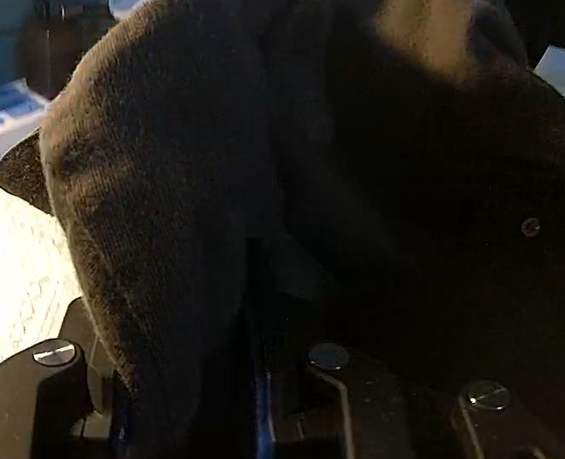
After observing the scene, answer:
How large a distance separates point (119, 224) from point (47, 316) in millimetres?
222

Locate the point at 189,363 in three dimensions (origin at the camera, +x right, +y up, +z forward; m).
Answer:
(-0.016, -0.024, 0.091)

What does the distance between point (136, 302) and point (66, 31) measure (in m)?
0.376

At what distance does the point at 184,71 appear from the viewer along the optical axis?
0.104 metres

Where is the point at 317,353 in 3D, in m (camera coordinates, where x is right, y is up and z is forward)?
(0.006, -0.021, 0.088)

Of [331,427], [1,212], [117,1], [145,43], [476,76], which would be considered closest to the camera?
[331,427]

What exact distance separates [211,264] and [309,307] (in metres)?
0.021

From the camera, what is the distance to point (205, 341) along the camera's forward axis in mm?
97

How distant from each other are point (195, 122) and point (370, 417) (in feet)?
0.218

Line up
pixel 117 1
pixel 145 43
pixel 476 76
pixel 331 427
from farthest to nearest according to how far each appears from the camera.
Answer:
pixel 117 1 → pixel 476 76 → pixel 145 43 → pixel 331 427

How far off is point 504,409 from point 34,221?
1.089ft

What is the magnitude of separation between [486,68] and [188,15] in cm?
8.6

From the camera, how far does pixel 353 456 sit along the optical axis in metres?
0.066

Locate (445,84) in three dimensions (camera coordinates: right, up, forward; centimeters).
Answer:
(4.7, 3.9, 14.0)

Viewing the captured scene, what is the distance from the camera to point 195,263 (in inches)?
3.85

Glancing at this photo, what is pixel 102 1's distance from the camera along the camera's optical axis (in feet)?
1.347

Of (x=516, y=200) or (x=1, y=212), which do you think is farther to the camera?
(x=1, y=212)

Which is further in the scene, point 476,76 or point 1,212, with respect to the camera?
point 1,212

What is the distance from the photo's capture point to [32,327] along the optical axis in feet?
0.896

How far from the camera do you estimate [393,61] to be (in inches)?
5.60

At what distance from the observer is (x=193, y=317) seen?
3.70 inches

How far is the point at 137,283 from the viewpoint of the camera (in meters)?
0.091

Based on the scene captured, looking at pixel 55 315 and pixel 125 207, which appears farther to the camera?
pixel 55 315
